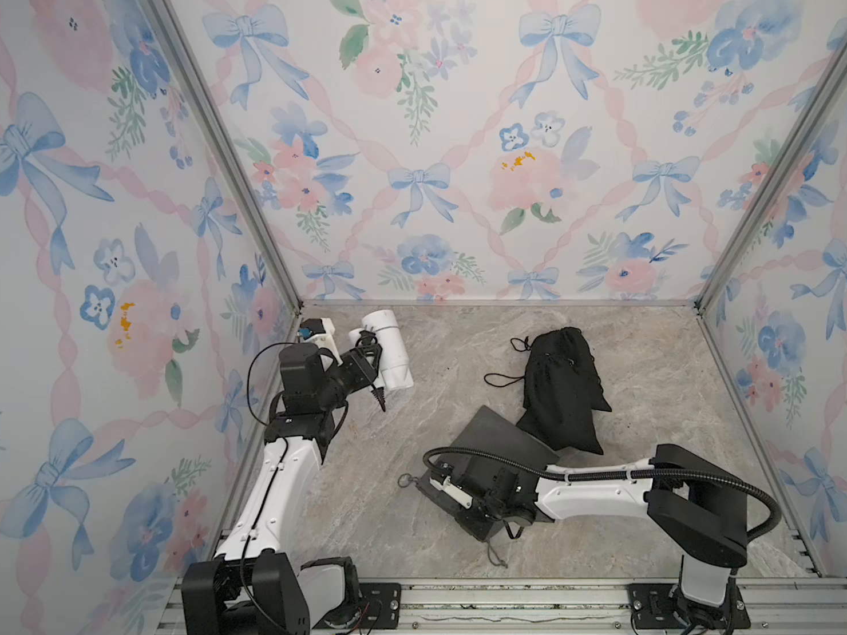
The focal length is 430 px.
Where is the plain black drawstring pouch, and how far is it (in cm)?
(574, 349), 102.6 cm
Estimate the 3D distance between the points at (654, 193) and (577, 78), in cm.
32.9
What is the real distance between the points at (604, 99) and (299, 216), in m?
0.73
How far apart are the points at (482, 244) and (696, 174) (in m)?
0.52
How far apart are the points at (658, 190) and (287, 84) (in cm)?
82.3
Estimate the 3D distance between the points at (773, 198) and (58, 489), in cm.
138.1
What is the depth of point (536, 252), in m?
1.13
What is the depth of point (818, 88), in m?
0.81
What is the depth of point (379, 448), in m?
0.95
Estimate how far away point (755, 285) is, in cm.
105.3
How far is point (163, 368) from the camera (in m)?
0.73
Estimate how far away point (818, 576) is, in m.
0.82
